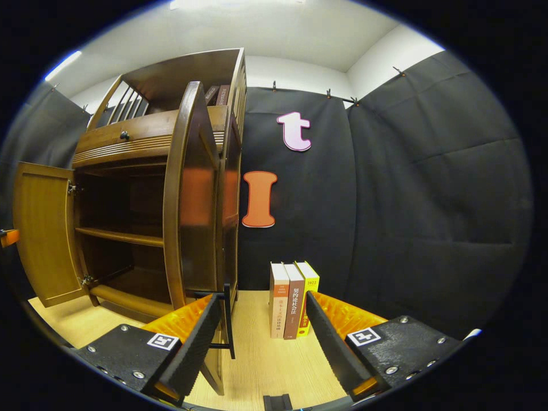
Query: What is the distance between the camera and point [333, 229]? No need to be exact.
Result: The depth is 39 inches.
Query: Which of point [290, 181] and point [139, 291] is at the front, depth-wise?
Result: Pretty sure it's point [139, 291].
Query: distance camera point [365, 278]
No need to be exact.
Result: 34 inches.
